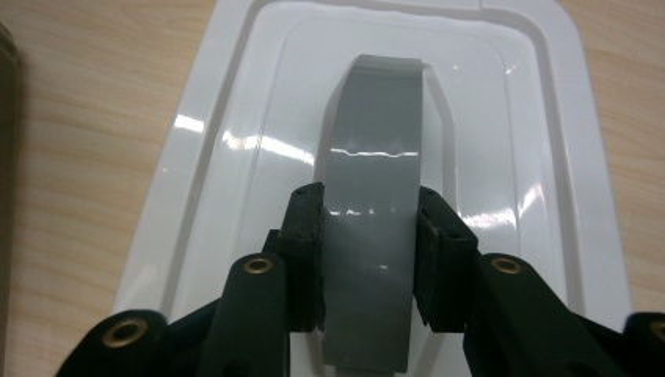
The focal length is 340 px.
Could you tell me how far apart the spot at pixel (x=30, y=274) and the spot at pixel (x=436, y=183) really are? Give it in cm. Answer: 15.9 centimeters.
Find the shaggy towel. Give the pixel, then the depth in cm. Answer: Not found.
Which object has the greater depth, the spot at pixel (x=416, y=354) or the white plastic lid at (x=228, y=157)? Answer: The white plastic lid at (x=228, y=157).
